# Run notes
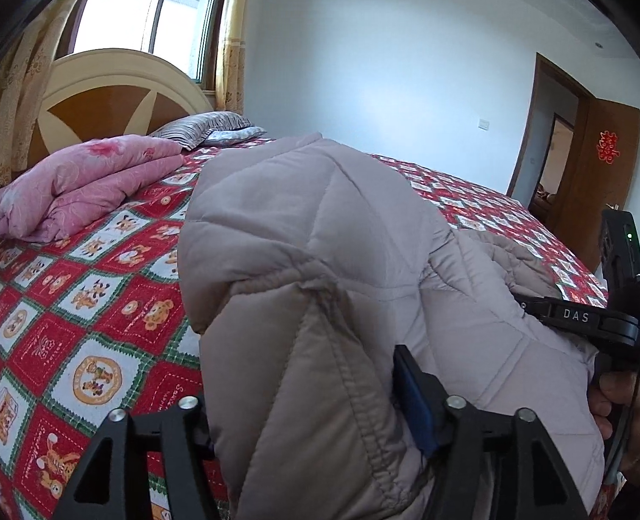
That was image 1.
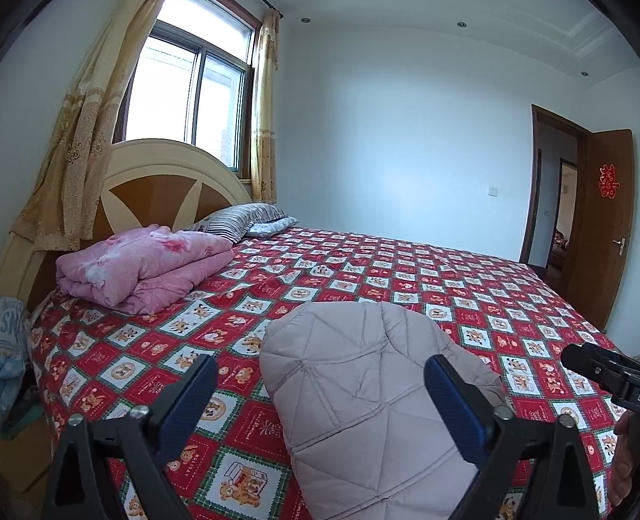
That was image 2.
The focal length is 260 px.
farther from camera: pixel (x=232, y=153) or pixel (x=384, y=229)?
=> Pixel (x=384, y=229).
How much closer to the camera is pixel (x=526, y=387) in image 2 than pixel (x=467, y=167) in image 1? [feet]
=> 5.3 feet.
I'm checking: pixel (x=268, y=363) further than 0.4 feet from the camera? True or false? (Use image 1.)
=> False.
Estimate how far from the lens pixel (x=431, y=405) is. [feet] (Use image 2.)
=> About 0.7 feet.
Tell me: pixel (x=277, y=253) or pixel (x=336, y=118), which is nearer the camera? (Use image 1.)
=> Pixel (x=277, y=253).
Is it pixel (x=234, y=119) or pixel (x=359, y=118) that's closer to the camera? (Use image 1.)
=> Pixel (x=234, y=119).
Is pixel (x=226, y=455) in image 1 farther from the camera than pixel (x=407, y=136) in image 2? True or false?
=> False.
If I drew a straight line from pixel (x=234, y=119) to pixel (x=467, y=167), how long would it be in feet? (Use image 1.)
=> About 6.3 feet.
